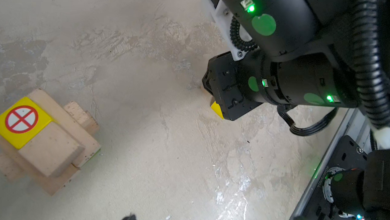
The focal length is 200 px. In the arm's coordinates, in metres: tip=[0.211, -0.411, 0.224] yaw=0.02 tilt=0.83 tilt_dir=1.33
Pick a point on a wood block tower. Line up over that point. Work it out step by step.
Wood block tower: at (41, 142)
Spot straight below the gripper: (171, 179)
Gap right in the image ~ -0.113 m
Gap up in the image ~ 0.034 m
Image right, in the arm's axes = (cos(yaw), sin(yaw)) = (cos(0.02), sin(0.02)) = (1.000, 0.020)
Image up, in the arm's axes = (-sin(yaw), cos(yaw)) = (-0.020, 1.000)
Move = gap right * image right + gap up * image up = -0.113 * (1.000, 0.020) + 0.034 * (-0.020, 1.000) = (-0.114, 0.032) m
New position = tip + move = (0.211, -0.411) + (-0.114, 0.032) = (0.097, -0.379) m
Length of the move = sqrt((-0.114)**2 + 0.032**2) = 0.118 m
Lined up before the move (within 0.02 m)? 0.118 >= 0.02, so no
